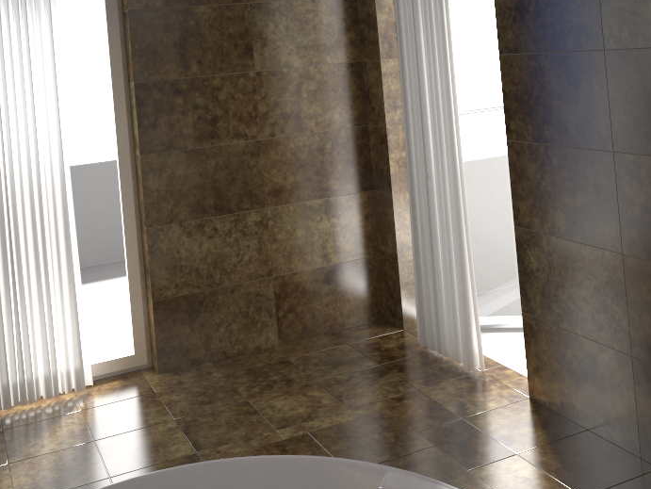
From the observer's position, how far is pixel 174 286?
4.17 m

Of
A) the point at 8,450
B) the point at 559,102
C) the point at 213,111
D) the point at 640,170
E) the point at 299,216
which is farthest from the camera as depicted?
the point at 299,216

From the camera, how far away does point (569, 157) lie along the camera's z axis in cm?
310

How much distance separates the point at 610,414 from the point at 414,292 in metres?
1.46

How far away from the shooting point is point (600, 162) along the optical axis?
9.71ft

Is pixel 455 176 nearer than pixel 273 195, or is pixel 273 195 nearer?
pixel 455 176

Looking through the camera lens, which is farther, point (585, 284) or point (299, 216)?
point (299, 216)

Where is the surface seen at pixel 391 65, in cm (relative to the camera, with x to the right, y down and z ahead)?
(35, -93, 425)

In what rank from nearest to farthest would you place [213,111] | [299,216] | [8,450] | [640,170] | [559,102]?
[640,170], [559,102], [8,450], [213,111], [299,216]

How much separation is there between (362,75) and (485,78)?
0.66 metres

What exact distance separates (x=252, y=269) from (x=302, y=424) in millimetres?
987

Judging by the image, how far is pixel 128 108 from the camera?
4.02 m

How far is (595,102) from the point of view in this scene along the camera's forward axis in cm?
291

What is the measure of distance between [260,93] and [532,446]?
204cm

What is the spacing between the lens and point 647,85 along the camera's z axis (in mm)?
2681

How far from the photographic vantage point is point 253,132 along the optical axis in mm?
4196

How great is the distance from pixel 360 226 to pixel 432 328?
709 mm

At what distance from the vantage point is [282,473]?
113 inches

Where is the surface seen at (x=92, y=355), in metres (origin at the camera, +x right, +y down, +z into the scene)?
(-1.26, 0.58, 4.62)

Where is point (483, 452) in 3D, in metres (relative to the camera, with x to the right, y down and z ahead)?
(0.57, 0.73, 3.26)

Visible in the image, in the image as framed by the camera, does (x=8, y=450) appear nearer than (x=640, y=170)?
No

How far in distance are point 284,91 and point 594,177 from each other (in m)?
1.79

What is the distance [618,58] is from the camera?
276 cm
